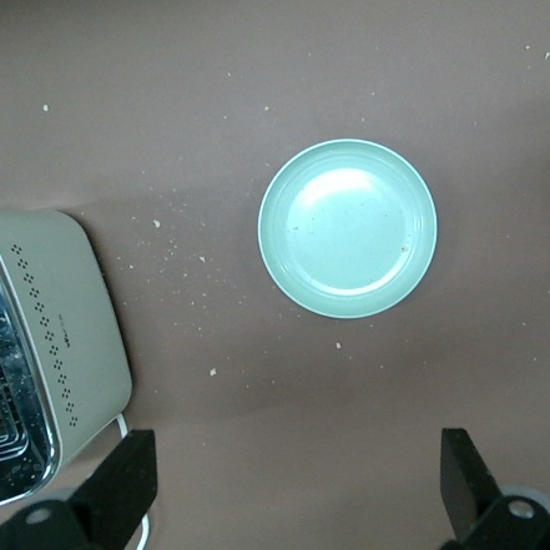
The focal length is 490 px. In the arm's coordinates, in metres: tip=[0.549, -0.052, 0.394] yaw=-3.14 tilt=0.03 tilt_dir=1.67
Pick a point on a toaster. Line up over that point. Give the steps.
Toaster: at (15, 377)
Going straight down, the gripper lands at: (321, 269)
Offset right in the image ≈ -0.243 m
Offset up in the image ≈ -0.056 m
Image right, in the arm's axes = (cos(yaw), sin(yaw)) = (cos(-3.14), sin(-3.14)) = (-1.000, -0.002)
Image up, in the arm's axes = (-sin(yaw), cos(yaw)) = (0.002, -1.000)
Move = offset right * image right + offset up * image up = -0.243 * (-1.000, -0.002) + (-0.056) * (0.002, -1.000) = (0.243, 0.056) m
Target = tip + move = (0.549, -0.052) + (0.243, 0.056) = (0.792, 0.004) m
Length of the move = sqrt(0.243^2 + 0.056^2) = 0.249 m
Lined up already (within 0.02 m)? 0.249 >= 0.02, so no
